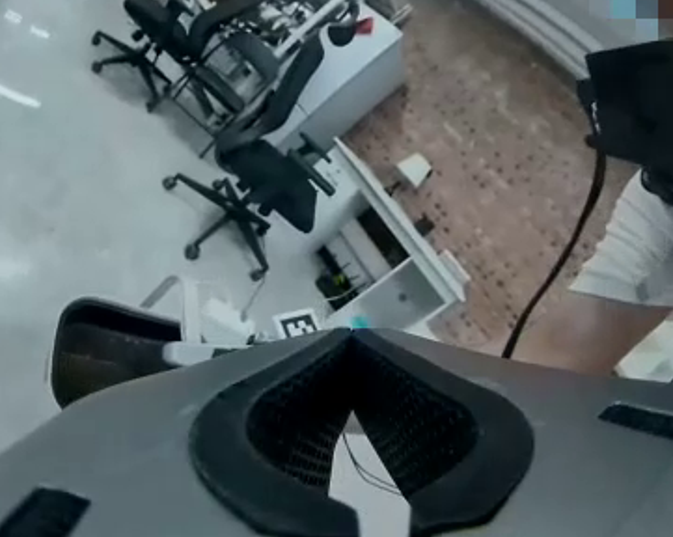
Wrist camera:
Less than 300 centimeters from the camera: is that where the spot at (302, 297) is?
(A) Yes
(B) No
A
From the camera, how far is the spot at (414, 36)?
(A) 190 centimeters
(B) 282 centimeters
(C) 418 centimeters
A
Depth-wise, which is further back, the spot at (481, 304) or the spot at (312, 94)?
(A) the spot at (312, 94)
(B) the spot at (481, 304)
B
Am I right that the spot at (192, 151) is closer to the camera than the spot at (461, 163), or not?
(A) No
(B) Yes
B
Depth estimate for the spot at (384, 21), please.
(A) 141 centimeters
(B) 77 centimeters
A
